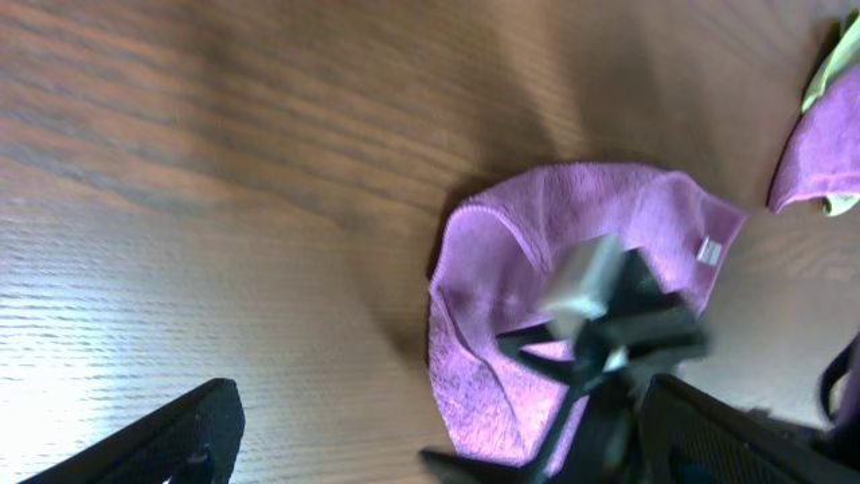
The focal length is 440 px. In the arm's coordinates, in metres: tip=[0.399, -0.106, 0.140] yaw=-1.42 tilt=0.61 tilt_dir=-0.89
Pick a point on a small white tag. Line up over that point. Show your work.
Small white tag: pixel (712, 248)
Spot straight below the gripper: (280, 267)
Gap right in the image ≈ 0.383 m
Gap up in the image ≈ -0.019 m (measured parallel to the ground, though from here the point appears above the landing spot)
Image right, in the arm's axes = (cos(yaw), sin(yaw)) = (cos(-1.42), sin(-1.42)) = (0.150, -0.989)
Image up, in the arm's axes = (-sin(yaw), cos(yaw)) = (0.989, 0.150)
Move = gap right × image right + gap up × image up = 0.383 × (0.150, -0.989) + (-0.019) × (0.989, 0.150) = (0.039, -0.382) m
New position = tip + move = (0.399, -0.106) + (0.039, -0.382) = (0.438, -0.488) m
Distance to move = √(0.039² + (-0.382)²) = 0.384 m
Already lined up (within 0.02 m)? 0.384 ≥ 0.02, so no
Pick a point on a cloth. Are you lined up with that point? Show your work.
Cloth: pixel (566, 203)
Spot straight below the gripper: (280, 267)
Gap right in the image ≈ 0.188 m
Gap up in the image ≈ 0.028 m
Image right, in the arm's axes = (cos(yaw), sin(yaw)) = (cos(-1.42), sin(-1.42)) = (0.150, -0.989)
Image up, in the arm's axes = (-sin(yaw), cos(yaw)) = (0.989, 0.150)
Move = gap right × image right + gap up × image up = 0.188 × (0.150, -0.989) + 0.028 × (0.989, 0.150) = (0.056, -0.182) m
New position = tip + move = (0.399, -0.106) + (0.056, -0.182) = (0.455, -0.288) m
Distance to move = √(0.056² + (-0.182)²) = 0.190 m
Lined up (within 0.02 m)? 0.190 ≥ 0.02, so no
